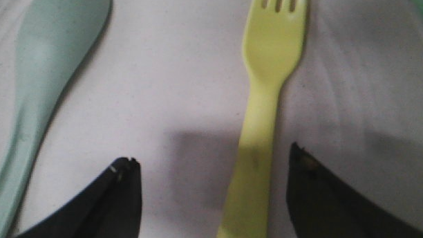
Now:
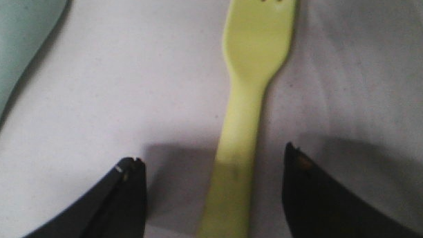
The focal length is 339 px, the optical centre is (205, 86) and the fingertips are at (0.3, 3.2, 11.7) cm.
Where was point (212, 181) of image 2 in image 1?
[234, 171]
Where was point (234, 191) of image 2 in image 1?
[254, 180]
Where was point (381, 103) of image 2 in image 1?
[384, 99]
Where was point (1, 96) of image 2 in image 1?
[51, 97]
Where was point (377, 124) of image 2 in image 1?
[381, 118]
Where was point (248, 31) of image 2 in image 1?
[265, 38]
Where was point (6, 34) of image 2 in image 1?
[58, 44]
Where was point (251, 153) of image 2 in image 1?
[269, 147]
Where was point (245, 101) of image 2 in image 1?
[263, 100]
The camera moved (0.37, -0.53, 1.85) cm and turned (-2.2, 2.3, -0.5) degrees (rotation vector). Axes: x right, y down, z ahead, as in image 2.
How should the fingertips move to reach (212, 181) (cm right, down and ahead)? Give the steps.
In image 1: (234, 171)
Lens distortion: small
With the camera's turn undone = (234, 171) rotated by (2.2, -2.3, 0.5) degrees = (219, 157)
Disparity in y = 157 − 181 = -24 px
Pixels from centre = 157 − 86 = 71 px
Depth = (focal length × move down − pixels from centre × move ahead) ÷ disparity = (339 × (-0.53) − 71 × 1.85) ÷ (-24) = (-179.67 − 131.35) ÷ (-24) = -311.02 ÷ (-24) = 13.0 cm
Right of the camera = (x − centre x) × depth ÷ focal length = (212 − 205) × 13.0 ÷ 339 = 0.3 cm
Down from the camera = (y − centre y) × depth ÷ focal length = (181 − 86) × 13.0 ÷ 339 = 3.6 cm
From the fingertips = (right, down, depth) − fingertips = (0.3, 3.6, 13.0) − (0.3, 3.2, 11.7) = (0.0, 0.4, 1.3) cm
Between the fingers? maybe
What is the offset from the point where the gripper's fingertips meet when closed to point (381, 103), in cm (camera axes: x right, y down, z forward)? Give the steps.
In image 1: (384, 99)
Lens distortion: small
With the camera's turn undone = (384, 99) rotated by (2.2, -2.3, 0.5) degrees = (367, 87)
Disparity in y = 87 − 103 = -16 px
Pixels from centre = 87 − 86 = 1 px
Depth = (focal length × move down − pixels from centre × move ahead) ÷ disparity = (339 × (-0.53) − 1 × 1.85) ÷ (-16) = (-179.67 − 1.85) ÷ (-16) = -181.52 ÷ (-16) = 11.3 cm
Right of the camera = (x − centre x) × depth ÷ focal length = (381 − 205) × 11.3 ÷ 339 = 5.9 cm
Down from the camera = (y − centre y) × depth ÷ focal length = (103 − 86) × 11.3 ÷ 339 = 0.6 cm
From the fingertips = (right, down, depth) − fingertips = (5.9, 0.6, 11.3) − (0.3, 3.2, 11.7) = (5.6, -2.6, -0.4) cm
Between the fingers? no
